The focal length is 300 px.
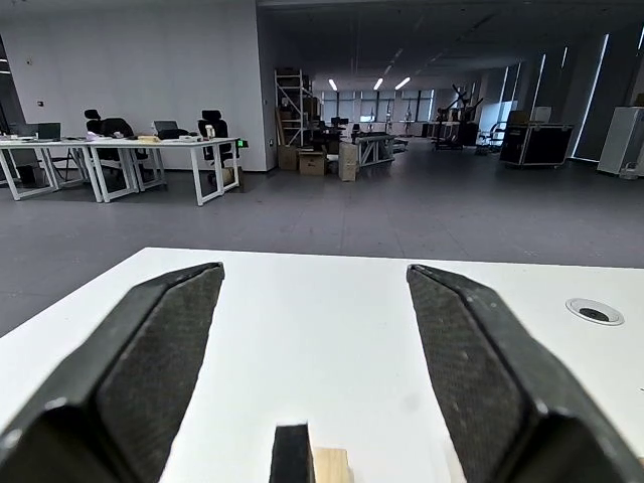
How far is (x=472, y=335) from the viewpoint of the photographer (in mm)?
64

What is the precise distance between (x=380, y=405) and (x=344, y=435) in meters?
0.044

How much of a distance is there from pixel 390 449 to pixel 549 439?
212mm

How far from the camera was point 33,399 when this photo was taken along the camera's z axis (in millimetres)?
53

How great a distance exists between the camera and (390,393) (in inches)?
10.85

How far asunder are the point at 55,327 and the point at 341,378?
0.352 meters

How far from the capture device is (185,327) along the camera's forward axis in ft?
0.250

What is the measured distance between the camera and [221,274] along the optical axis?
0.104 metres

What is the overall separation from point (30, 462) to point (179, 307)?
0.118ft

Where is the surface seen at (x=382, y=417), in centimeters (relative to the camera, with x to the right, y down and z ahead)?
(5.1, 13.4, 25.5)

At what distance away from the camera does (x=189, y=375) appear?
0.078 m

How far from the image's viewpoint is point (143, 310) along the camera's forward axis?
0.064 metres

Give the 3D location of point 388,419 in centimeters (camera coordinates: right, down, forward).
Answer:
(5.6, 13.4, 25.3)

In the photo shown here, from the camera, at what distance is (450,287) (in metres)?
0.075

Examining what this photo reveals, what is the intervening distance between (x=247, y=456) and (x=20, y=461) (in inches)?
8.35

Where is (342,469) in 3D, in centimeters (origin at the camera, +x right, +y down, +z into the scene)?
(1.4, 13.4, 19.3)

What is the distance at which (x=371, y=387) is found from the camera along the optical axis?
0.282m
